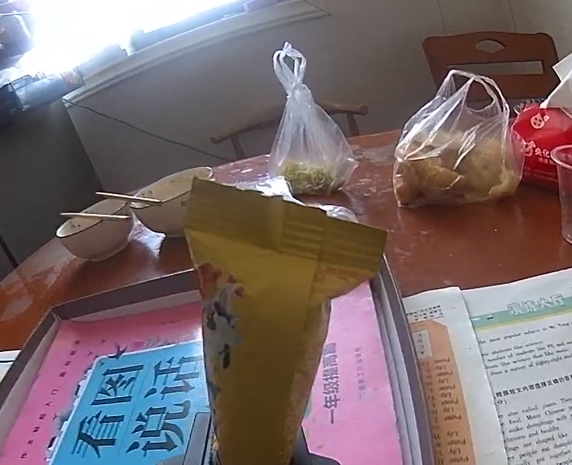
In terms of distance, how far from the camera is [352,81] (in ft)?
4.113

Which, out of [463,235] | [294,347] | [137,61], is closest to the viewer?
[294,347]

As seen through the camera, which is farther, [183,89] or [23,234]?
[183,89]

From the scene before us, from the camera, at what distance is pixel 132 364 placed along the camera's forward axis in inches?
11.15

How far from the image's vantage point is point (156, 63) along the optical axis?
122.7 cm

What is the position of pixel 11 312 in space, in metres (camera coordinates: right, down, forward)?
(-0.378, 0.094, 0.469)

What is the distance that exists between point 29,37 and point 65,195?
0.521 m

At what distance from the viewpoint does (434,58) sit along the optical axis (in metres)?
1.014

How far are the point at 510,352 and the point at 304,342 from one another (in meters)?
0.210

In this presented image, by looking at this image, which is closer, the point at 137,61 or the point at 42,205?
the point at 42,205

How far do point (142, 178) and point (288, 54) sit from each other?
3.563ft

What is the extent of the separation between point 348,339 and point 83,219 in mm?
435

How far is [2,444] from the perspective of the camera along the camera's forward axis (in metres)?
0.228

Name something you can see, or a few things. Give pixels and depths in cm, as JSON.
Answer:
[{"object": "tall yellow snack bag", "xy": [261, 360], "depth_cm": 6.7}]

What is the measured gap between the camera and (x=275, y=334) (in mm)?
66

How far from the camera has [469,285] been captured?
0.939 ft

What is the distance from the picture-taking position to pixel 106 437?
0.222 metres

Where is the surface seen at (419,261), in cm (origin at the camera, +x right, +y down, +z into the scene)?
(11.1, 2.1, 33.0)
